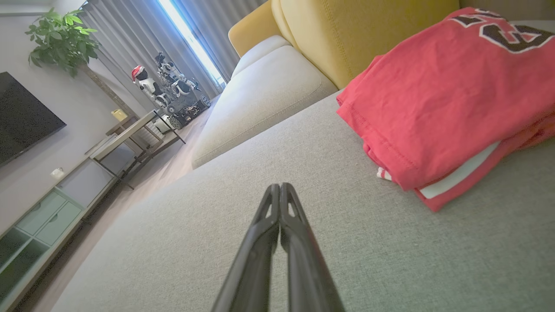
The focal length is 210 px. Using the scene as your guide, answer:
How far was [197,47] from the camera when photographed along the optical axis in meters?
3.361

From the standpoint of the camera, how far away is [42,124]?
2172 millimetres

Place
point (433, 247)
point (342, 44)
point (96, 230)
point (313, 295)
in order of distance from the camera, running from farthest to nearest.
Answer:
point (96, 230) > point (342, 44) > point (433, 247) > point (313, 295)

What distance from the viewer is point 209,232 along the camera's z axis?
0.991ft

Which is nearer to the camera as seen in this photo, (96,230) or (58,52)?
(96,230)

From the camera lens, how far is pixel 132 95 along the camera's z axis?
12.060ft

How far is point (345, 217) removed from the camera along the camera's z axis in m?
0.210

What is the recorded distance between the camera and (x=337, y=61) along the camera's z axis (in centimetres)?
56.3

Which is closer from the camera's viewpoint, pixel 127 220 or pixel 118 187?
pixel 127 220

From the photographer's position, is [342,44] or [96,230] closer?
[342,44]

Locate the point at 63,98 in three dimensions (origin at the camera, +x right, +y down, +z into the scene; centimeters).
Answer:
(-262.4, -91.3, 249.9)

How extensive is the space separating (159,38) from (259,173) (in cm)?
401.0

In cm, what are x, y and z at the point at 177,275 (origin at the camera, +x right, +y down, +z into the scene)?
(-13.3, 13.6, 27.8)

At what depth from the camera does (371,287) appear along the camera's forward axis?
0.164 metres

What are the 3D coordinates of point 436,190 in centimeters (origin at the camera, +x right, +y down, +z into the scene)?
(12.9, 1.5, 17.1)

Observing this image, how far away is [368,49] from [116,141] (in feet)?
7.588

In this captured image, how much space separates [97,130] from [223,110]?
280.1 cm

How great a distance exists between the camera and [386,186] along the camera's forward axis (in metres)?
0.209

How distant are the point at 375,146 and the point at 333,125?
13.7 cm

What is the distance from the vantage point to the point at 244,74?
132.1 cm

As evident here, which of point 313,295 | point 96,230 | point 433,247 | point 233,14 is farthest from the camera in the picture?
point 233,14

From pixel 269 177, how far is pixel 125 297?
277 mm

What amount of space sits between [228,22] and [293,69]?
3.112m
